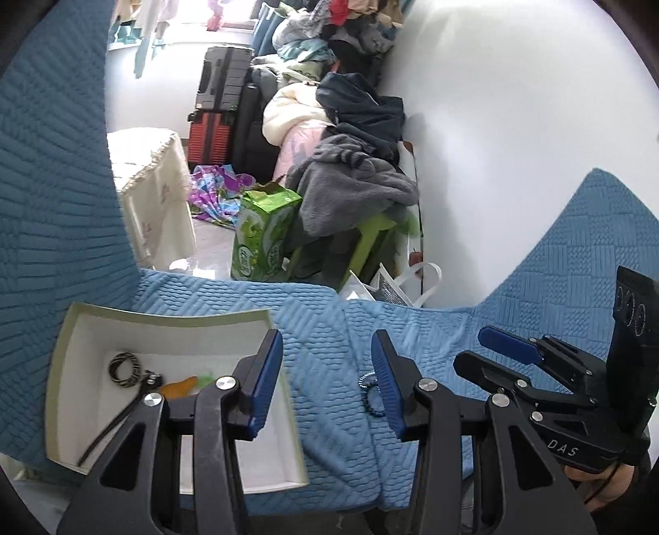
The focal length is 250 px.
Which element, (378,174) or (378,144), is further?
(378,144)

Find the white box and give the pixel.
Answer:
(78, 333)

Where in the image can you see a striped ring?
(125, 369)

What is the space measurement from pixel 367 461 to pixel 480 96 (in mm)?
988

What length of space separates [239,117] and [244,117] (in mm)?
40

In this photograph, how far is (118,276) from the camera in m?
0.268

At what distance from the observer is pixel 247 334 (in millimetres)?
263

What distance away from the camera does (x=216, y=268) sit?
36.61 inches

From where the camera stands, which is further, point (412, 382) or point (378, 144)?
point (378, 144)

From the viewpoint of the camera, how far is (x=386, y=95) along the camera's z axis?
1.091 m

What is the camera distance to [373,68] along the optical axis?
1.024 m

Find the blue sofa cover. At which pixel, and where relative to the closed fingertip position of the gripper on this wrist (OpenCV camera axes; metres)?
[321, 329], offset (-0.006, 0.054, 0.252)

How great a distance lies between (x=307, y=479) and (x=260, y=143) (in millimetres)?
1369

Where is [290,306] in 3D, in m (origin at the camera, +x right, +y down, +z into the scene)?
(-0.057, 0.056, 0.399)

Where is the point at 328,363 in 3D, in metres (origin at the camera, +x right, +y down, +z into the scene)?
(0.003, 0.130, 0.344)

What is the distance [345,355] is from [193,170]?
142.7 centimetres

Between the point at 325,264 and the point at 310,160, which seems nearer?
the point at 310,160

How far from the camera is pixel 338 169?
0.680 metres

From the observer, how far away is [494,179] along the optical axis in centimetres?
57.4

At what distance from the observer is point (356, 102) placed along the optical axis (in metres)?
0.793
